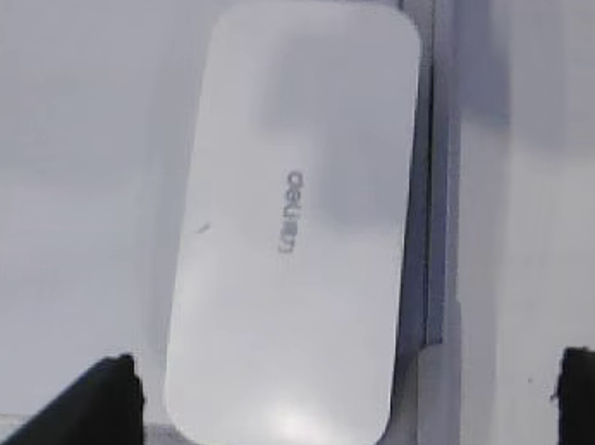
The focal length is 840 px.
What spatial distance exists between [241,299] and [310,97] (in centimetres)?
6.1

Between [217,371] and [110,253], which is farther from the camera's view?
[110,253]

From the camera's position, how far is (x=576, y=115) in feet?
0.88

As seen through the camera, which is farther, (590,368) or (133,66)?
(133,66)

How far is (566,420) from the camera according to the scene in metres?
0.11

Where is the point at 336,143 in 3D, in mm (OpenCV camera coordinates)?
(11, -22, 236)

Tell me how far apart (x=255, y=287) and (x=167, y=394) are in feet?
0.12

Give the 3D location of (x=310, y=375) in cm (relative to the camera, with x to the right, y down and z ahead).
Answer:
(0.4, 4.1, 22.7)

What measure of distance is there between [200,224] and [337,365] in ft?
0.18

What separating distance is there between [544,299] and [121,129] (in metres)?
0.15

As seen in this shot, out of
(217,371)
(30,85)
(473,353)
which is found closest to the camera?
(217,371)

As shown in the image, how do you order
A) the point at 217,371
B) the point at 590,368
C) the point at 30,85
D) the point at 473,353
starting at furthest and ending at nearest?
the point at 30,85 → the point at 473,353 → the point at 217,371 → the point at 590,368

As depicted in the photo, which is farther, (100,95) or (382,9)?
(100,95)

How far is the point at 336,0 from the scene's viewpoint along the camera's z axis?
27.8 cm

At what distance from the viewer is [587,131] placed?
268 mm

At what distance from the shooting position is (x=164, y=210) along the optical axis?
272 millimetres

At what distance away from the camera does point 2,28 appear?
0.29 metres

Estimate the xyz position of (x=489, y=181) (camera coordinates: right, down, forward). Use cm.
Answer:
(6.2, -1.3, 26.9)

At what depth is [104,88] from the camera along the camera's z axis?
0.28 m

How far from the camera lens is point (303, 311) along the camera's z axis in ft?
0.75

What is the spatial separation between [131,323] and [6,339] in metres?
0.04

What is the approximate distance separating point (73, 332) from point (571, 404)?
0.19m

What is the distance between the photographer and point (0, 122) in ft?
0.94
